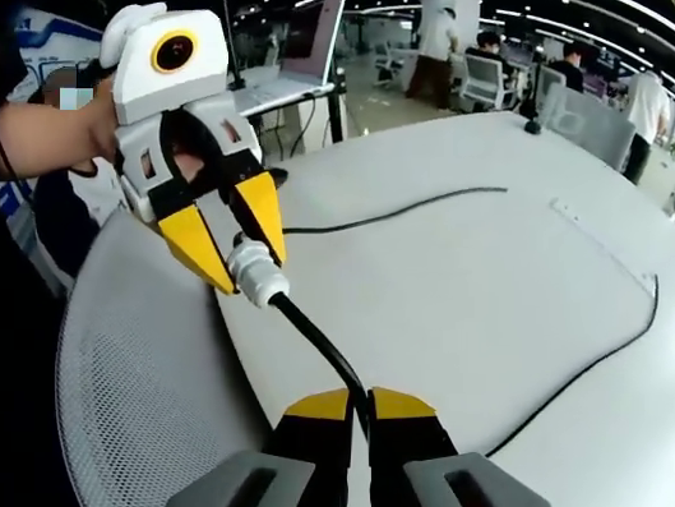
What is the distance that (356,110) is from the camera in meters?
2.964

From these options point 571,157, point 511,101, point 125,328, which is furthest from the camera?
point 511,101

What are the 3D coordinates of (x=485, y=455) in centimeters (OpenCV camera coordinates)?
(13.1, 18.2, 16.6)

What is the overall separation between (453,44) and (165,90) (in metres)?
3.653

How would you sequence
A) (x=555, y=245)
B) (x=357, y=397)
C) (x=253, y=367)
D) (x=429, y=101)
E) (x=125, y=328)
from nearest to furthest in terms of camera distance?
(x=357, y=397) → (x=125, y=328) → (x=253, y=367) → (x=555, y=245) → (x=429, y=101)

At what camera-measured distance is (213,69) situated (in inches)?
5.19

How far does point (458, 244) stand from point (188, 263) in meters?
0.337

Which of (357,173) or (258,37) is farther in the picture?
(258,37)

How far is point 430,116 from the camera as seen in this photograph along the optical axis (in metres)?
2.698

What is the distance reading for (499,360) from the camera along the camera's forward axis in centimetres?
23.0

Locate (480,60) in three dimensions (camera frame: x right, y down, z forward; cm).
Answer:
(135.2, -188.9, 185.9)

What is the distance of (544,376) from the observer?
20.5 cm

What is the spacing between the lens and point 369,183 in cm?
47.7

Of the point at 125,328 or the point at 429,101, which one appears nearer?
the point at 125,328

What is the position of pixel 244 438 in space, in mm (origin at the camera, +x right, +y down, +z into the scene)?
(-95, 182, 211)

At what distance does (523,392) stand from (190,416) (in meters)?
0.326

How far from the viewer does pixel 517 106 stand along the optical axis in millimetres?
2063

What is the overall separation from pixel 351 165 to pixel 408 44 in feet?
14.783

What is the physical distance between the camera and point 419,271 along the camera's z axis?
32.7 cm

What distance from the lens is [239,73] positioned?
3.675 feet

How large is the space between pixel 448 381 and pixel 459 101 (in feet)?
11.511

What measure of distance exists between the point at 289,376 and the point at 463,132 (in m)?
0.735

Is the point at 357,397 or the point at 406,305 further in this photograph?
the point at 406,305
